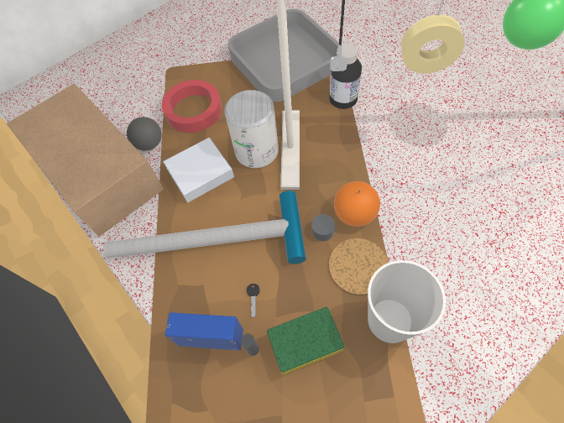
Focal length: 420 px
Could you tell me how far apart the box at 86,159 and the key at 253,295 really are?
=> 32.1 cm
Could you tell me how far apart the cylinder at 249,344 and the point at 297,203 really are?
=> 23.0 cm
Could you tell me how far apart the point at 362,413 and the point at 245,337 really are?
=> 17.1 cm
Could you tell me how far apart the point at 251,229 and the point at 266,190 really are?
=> 8.7 cm
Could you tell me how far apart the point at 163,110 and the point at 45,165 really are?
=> 21.5 cm
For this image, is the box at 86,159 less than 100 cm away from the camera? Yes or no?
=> yes
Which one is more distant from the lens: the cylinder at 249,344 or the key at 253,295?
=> the key
